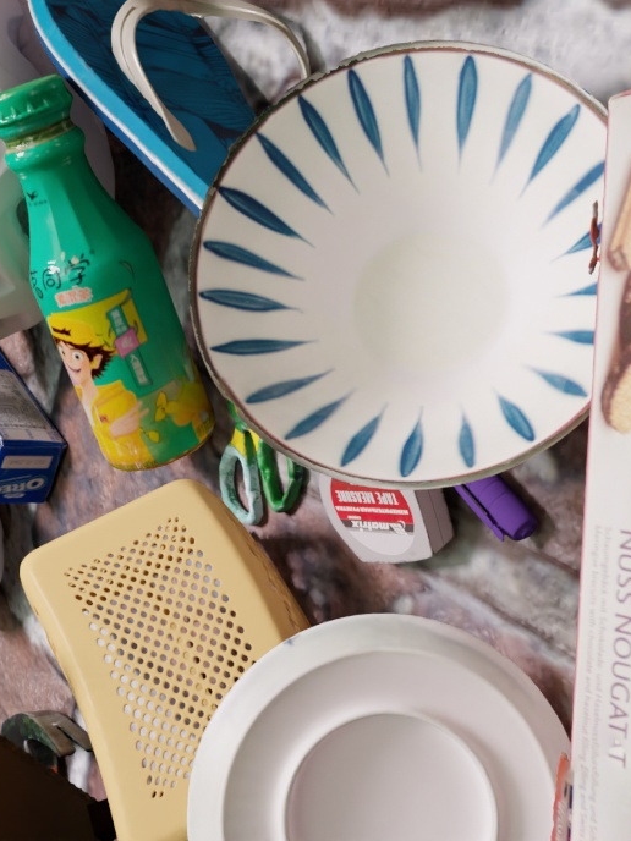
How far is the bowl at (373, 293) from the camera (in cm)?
45.2
